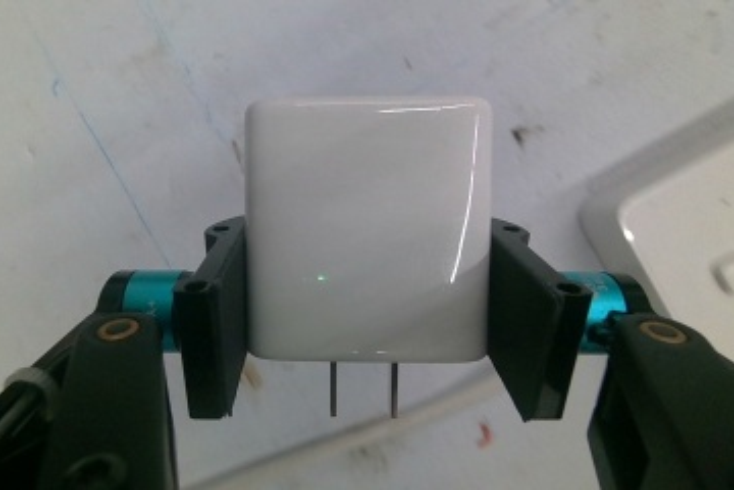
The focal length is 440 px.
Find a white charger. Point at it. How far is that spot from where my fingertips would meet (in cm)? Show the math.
Where the fingertips would meet: pixel (360, 274), depth ≈ 11.4 cm
White charger: pixel (368, 168), depth ≈ 9.1 cm
Forward = object depth - fingertip depth = 9.1 - 11.4 = -2.3 cm
Right of the fingertips ≈ 0.0 cm
Down from the fingertips ≈ -2.3 cm
Distance = √(forward² + right² + down²) = √((-2.3)² + 0.0² + (-2.3)²) = 3.3 cm
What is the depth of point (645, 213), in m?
0.166
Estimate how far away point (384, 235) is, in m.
0.092
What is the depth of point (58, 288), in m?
0.224
